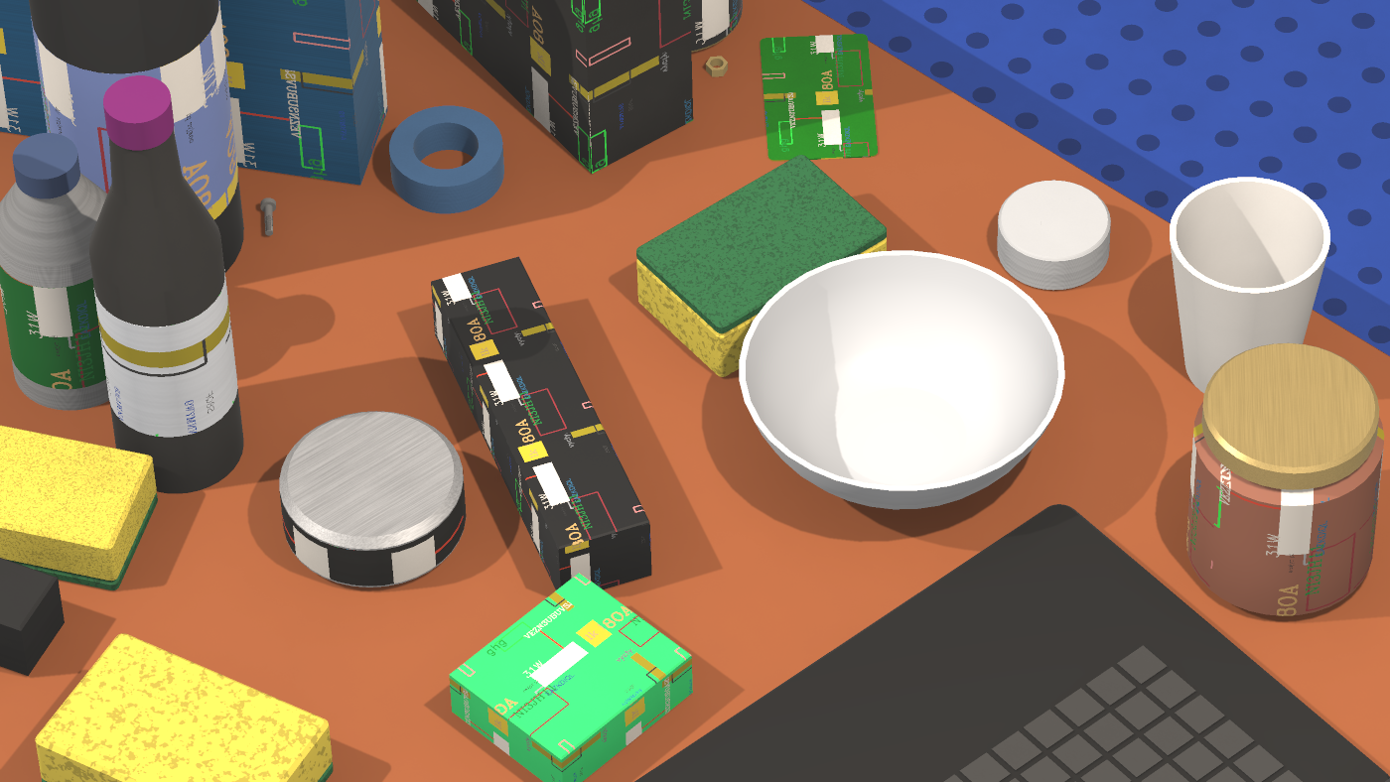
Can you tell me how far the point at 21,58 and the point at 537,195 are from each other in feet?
0.855

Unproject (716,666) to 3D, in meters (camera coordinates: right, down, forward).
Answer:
(0.010, 0.125, 2.697)

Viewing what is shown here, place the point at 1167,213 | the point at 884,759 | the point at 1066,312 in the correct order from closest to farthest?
the point at 884,759 → the point at 1066,312 → the point at 1167,213

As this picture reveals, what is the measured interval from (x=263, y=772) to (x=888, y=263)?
16.03 inches

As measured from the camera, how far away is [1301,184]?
3.795 meters

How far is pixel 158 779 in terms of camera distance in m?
2.614

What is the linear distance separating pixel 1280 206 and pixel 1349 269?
0.977 meters

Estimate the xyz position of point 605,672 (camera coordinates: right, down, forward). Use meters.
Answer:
(-0.040, 0.126, 2.660)

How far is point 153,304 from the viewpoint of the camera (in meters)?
2.677

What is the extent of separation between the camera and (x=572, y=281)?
2.861 m

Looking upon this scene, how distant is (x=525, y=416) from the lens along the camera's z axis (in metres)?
2.750

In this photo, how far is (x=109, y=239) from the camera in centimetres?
266.8

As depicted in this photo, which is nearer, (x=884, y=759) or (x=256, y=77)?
(x=884, y=759)

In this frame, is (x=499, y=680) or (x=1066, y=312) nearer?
(x=499, y=680)

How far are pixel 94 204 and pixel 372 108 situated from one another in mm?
210

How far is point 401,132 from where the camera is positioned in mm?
2904

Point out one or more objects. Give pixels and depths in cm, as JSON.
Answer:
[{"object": "can", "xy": [372, 498], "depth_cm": 272.3}, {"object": "cylinder", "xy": [1053, 234], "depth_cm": 284.4}]

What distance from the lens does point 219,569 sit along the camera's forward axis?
8.996ft
